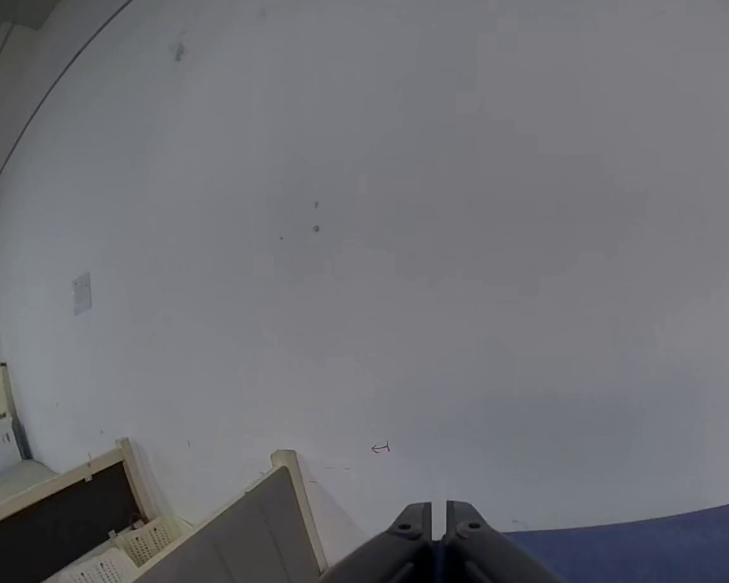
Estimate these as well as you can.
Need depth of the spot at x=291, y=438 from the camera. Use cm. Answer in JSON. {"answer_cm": 91.1}
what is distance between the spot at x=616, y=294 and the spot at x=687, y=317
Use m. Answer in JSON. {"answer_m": 0.176}
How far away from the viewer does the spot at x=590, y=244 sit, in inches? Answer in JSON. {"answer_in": 24.9}
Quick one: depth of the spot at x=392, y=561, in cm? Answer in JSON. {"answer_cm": 6.5}
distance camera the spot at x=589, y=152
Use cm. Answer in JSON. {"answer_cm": 62.7}
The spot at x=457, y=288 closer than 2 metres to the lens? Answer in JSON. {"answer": true}
